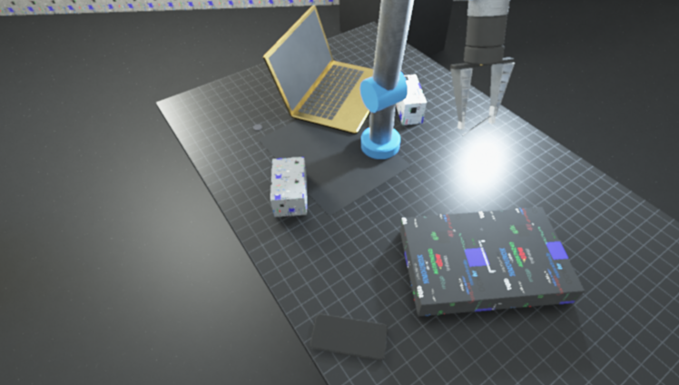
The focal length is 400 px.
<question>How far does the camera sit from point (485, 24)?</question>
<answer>It's about 0.628 metres away.</answer>
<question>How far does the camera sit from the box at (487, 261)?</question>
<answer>It's about 0.813 metres away.</answer>
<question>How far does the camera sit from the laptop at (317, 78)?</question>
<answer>It's about 1.286 metres away.</answer>
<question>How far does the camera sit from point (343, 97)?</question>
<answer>It's about 1.232 metres away.</answer>
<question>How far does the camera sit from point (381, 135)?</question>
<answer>It's about 1.038 metres away.</answer>
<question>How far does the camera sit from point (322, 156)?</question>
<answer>It's about 1.090 metres away.</answer>
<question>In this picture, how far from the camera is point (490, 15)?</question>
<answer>That's 0.623 metres.</answer>
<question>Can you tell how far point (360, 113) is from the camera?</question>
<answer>About 1.182 metres.</answer>
